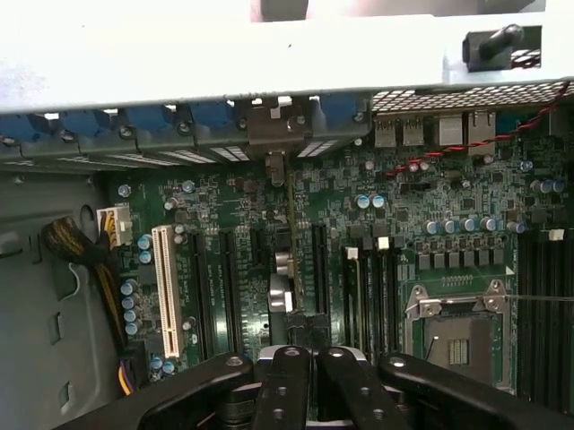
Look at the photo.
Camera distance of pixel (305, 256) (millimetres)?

238 millimetres.

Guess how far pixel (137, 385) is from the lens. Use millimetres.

217 millimetres.

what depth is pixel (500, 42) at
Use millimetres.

80 millimetres.

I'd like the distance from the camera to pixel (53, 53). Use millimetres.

79 millimetres.

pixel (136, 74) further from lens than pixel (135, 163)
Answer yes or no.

No.

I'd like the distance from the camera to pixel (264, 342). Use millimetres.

245 millimetres.

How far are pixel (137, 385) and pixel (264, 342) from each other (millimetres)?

84 millimetres.

